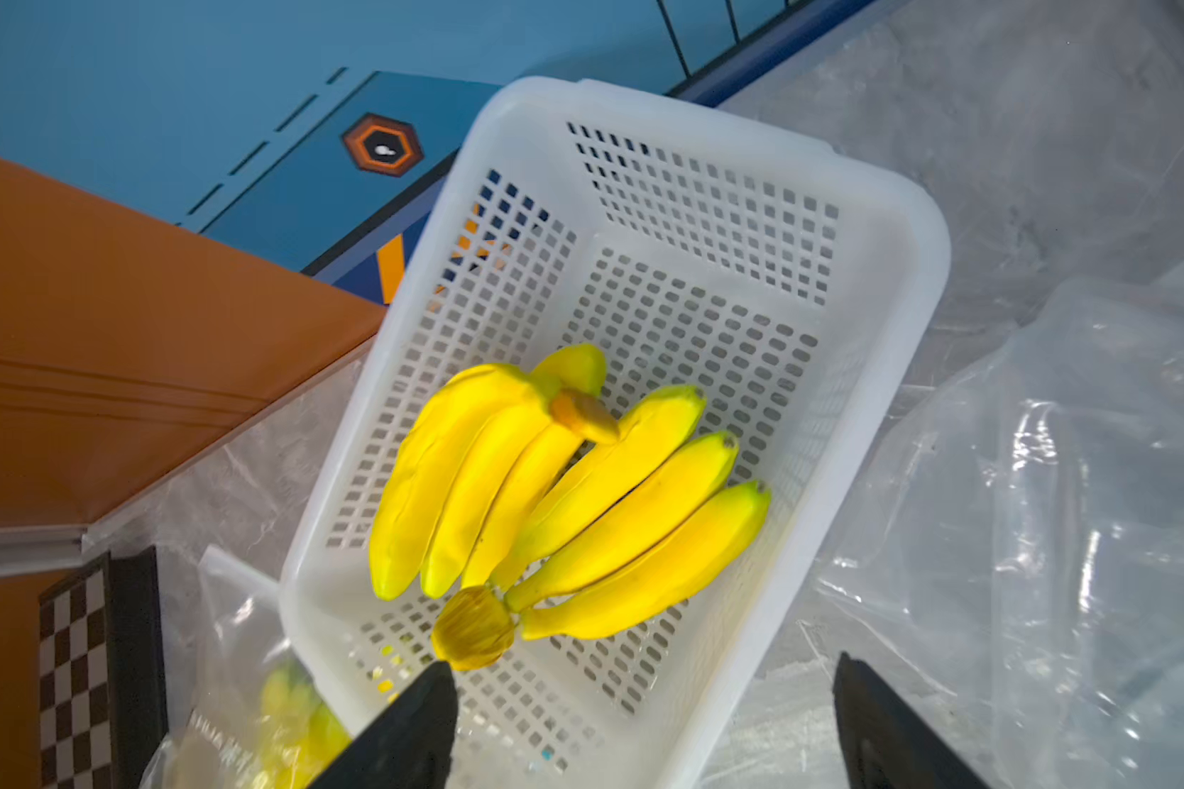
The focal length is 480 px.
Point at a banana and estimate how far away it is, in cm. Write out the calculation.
Location: (673, 492)
Edges: (544, 599), (736, 439)
Size in the image = √((736 - 544)² + (599 - 439)²) = 250 px
True size ≈ 13.3 cm
Distance from the camera = focal length · true size / size in the image = 480 · 13.3 / 250 = 25.5 cm
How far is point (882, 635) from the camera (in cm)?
26.7
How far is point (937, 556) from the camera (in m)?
0.262
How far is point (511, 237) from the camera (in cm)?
34.1
